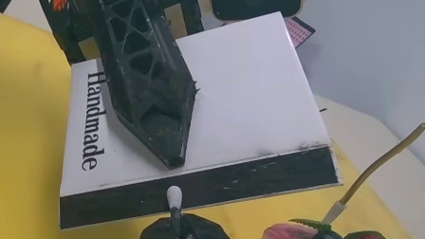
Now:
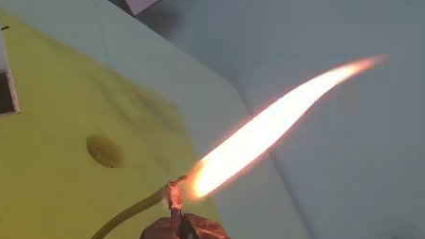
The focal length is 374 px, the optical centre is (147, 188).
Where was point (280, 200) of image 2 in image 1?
out of view
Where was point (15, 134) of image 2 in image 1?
hidden
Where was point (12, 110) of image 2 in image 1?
moved
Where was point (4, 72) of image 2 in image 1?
moved
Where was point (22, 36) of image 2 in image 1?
hidden
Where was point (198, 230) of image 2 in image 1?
on the gripper
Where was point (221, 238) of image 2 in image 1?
on the gripper
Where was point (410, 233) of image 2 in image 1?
out of view
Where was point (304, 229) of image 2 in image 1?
out of view
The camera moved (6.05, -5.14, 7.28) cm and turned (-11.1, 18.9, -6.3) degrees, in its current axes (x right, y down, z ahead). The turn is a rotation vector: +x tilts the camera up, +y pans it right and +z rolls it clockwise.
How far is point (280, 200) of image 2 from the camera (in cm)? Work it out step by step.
In image 1: out of view, so can't triangulate
Depth by eye: about 63.5 cm
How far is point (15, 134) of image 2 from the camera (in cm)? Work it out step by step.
In image 1: hidden, so can't triangulate
Depth by eye: about 28.4 cm
